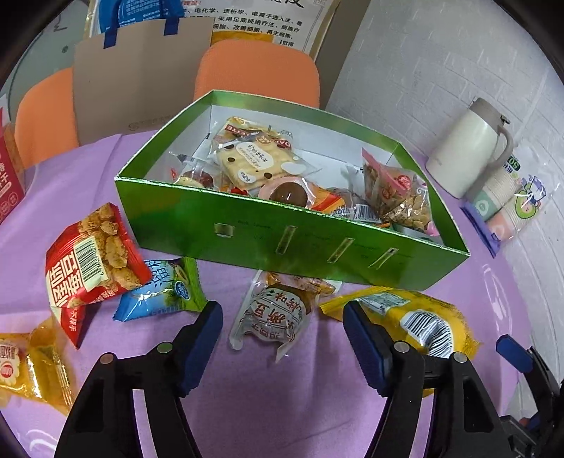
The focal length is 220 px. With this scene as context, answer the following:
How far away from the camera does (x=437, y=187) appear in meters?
0.385

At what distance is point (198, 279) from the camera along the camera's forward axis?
0.147 m

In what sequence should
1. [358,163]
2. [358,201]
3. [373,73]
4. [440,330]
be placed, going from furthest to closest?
[373,73], [358,163], [358,201], [440,330]

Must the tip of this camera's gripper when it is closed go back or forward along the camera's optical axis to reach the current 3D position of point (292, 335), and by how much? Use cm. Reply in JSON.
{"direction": "back", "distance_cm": 1.8}

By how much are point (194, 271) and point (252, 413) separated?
0.105m

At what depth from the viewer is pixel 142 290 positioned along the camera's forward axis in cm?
10.7

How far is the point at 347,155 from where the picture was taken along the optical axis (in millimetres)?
290

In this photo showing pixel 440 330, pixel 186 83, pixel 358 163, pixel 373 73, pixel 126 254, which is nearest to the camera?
pixel 440 330

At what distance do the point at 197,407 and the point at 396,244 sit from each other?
16.3cm

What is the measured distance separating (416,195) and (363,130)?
0.153m

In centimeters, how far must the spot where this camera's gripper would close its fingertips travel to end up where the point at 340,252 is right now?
5.0

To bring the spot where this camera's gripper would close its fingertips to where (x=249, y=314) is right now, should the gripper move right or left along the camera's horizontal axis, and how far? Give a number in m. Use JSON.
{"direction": "left", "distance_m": 0.019}

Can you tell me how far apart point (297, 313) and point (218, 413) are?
0.081 meters

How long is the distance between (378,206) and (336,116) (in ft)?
0.511

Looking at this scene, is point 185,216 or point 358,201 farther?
point 358,201

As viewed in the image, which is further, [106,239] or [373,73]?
[373,73]

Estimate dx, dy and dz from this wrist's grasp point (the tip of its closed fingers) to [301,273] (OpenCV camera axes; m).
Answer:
(0.014, -0.015, 0.034)

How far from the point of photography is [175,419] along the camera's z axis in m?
0.041

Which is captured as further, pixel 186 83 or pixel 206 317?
pixel 186 83

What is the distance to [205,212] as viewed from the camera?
11.4cm

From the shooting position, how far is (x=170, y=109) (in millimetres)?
478

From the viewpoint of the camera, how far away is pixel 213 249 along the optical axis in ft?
0.472

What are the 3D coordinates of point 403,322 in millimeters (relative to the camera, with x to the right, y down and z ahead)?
(68, 42, 103)

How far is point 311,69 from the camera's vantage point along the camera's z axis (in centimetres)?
47.0

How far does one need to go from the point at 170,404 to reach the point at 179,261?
0.363 feet

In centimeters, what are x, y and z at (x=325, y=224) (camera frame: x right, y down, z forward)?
(2.3, -1.3, 11.8)

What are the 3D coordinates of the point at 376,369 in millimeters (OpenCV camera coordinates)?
(35, 46, 67)
